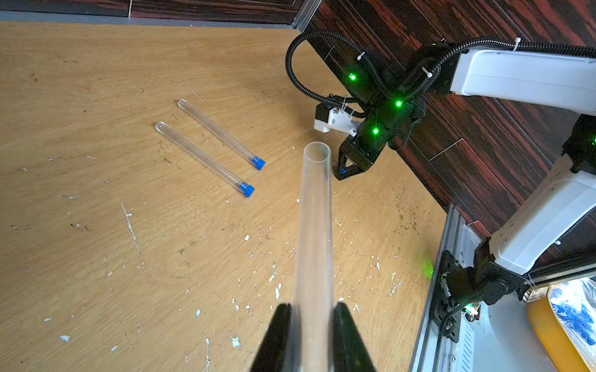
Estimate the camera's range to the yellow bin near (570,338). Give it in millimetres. 605 mm
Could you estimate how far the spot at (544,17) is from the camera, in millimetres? 495 mm
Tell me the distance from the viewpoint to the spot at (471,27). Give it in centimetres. 57 cm
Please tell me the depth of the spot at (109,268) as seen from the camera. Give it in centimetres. 27 cm
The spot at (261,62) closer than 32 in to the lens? yes
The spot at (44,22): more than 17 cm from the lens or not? yes
